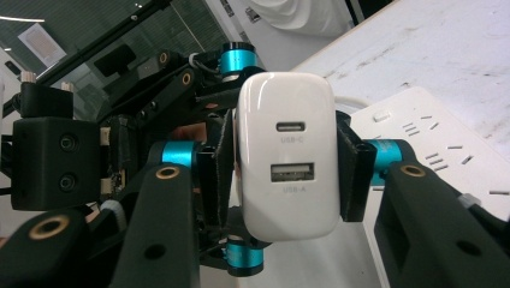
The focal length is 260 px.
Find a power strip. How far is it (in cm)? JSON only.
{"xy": [409, 117], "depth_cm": 21.6}
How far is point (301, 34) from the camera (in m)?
1.737
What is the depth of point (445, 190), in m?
0.066
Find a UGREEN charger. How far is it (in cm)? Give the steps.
Location: (285, 123)
Edges: (282, 72), (290, 239)
Apparent size = sqrt((290 - 282)^2 + (239 - 72)^2) = 167 px
Real size: about 5.8 cm
Depth = focal length * real size / apparent size = 260 * 5.8 / 167 = 9.0 cm
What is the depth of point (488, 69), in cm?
25.4
